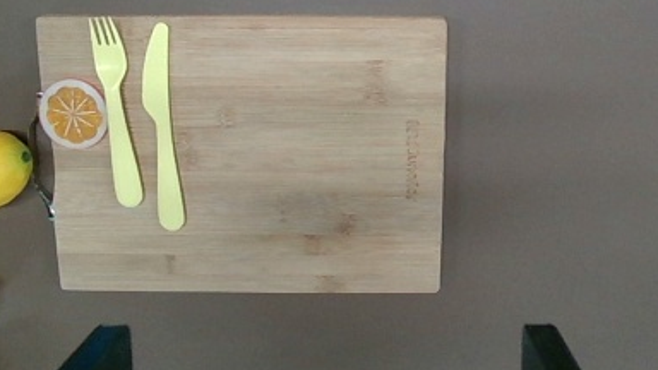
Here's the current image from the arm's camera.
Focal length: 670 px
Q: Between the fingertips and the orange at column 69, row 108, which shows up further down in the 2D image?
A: The fingertips are further down in the 2D image.
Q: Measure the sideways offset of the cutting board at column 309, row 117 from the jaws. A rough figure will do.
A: For the cutting board at column 309, row 117: 40 mm to the left.
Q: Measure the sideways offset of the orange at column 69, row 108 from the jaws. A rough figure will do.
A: For the orange at column 69, row 108: 235 mm to the left.
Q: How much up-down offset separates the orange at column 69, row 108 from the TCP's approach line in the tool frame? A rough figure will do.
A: It's 14 mm up.
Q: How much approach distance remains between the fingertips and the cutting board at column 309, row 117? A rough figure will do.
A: About 381 mm.
